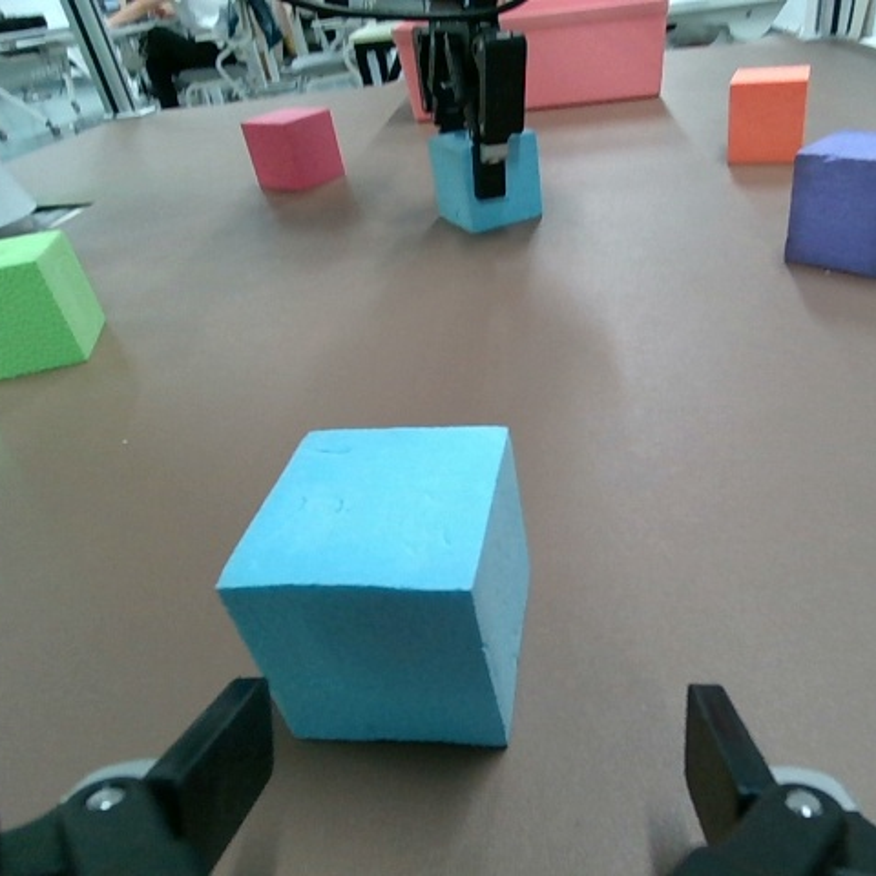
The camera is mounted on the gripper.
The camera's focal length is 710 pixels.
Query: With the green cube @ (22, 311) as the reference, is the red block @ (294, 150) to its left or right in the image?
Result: right
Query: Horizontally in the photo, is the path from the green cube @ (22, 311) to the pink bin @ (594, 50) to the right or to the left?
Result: right
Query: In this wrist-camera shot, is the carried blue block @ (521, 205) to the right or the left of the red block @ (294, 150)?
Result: right
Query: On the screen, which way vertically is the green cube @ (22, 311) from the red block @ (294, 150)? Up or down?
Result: down
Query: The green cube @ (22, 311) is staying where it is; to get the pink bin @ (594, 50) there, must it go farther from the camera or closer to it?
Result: closer
